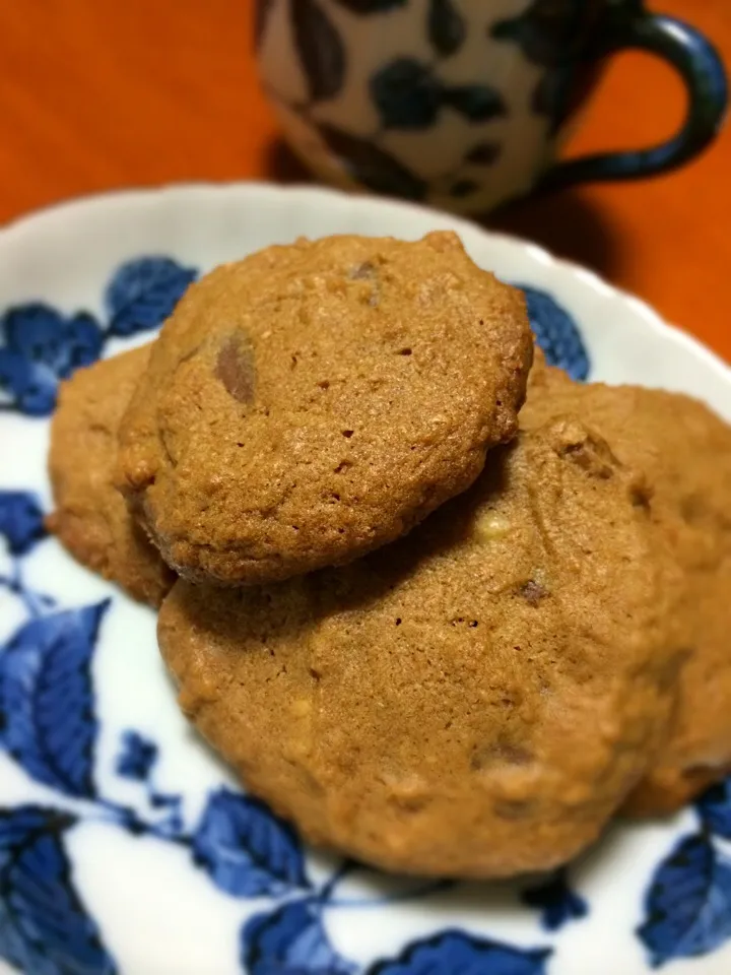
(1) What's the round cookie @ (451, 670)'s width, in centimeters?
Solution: Looks like 7 cm.
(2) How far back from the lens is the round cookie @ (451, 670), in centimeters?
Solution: About 20 cm from the camera.
